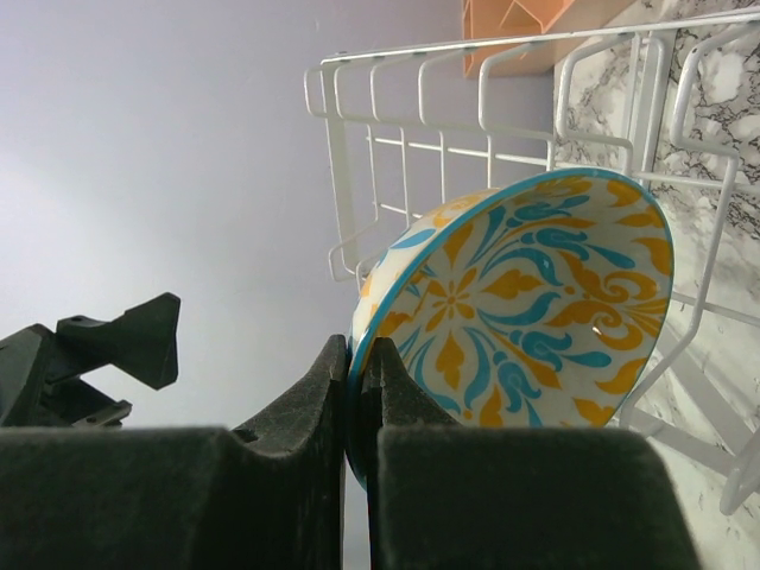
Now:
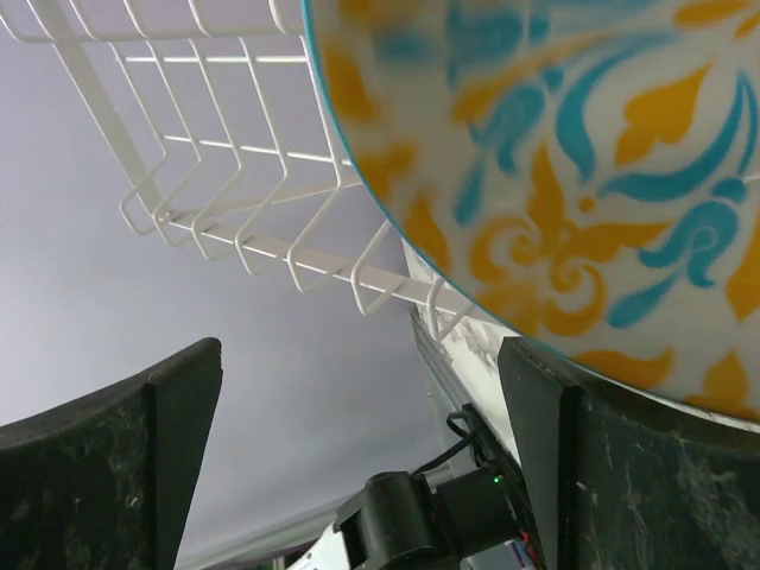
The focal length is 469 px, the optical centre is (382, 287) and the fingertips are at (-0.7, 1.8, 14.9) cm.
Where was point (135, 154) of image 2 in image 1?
[351, 216]
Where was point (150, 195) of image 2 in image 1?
[351, 251]
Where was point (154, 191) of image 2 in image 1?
[355, 249]
